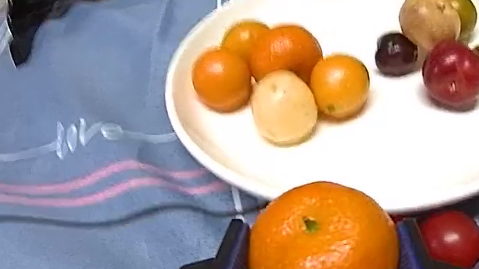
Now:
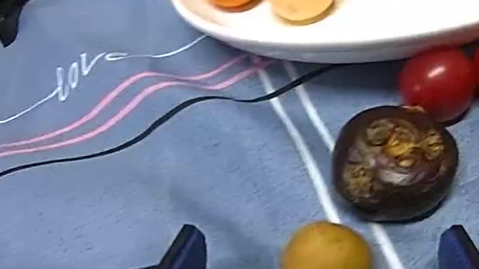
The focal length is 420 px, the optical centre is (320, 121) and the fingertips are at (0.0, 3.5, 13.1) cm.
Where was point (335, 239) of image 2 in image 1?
out of view
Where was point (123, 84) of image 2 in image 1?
[112, 167]
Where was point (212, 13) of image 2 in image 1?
[200, 114]
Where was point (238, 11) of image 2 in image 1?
[226, 113]
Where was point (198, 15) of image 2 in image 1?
[183, 121]
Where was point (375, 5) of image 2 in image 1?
[352, 140]
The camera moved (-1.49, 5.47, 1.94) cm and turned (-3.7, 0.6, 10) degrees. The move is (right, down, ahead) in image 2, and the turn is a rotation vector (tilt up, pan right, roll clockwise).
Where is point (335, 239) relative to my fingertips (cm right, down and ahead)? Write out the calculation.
Match in image 1: out of view, so can't triangulate
Depth: about 12.6 cm
Right of the camera: about 0.5 cm
Down from the camera: about 3.7 cm
From the fingertips = (right, down, depth) - fingertips = (0.5, 3.7, 12.6) - (0.0, 3.5, 13.1) = (0.5, 0.2, -0.5) cm
Between the fingers? yes
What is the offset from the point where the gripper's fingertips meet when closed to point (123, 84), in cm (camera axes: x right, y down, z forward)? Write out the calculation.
Match in image 1: (112, 167)
Lens distortion: too large to triangulate
Depth: about 21.7 cm
Right of the camera: about -11.1 cm
Down from the camera: about -2.1 cm
From the fingertips = (right, down, depth) - fingertips = (-11.1, -2.1, 21.7) - (0.0, 3.5, 13.1) = (-11.1, -5.6, 8.6) cm
Between the fingers? no
